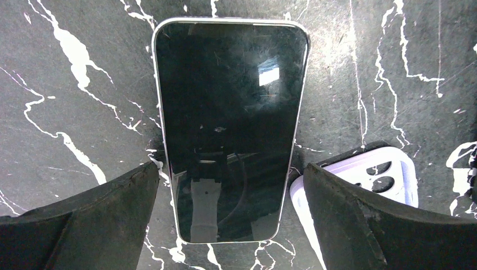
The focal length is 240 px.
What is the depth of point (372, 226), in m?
0.075
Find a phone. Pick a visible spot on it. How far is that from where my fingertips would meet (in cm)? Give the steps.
Where the fingertips would meet: at (230, 166), depth ≈ 14.9 cm
Phone: at (230, 61), depth ≈ 11.1 cm
Forward = object depth - fingertip depth = 11.1 - 14.9 = -3.8 cm
Right of the fingertips ≈ 0.1 cm
Down from the fingertips ≈ -5.2 cm
Total distance = sqrt(forward^2 + right^2 + down^2) = sqrt((-3.8)^2 + 0.1^2 + (-5.2)^2) = 6.4 cm
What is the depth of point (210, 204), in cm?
15.7
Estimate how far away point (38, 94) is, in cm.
12.1
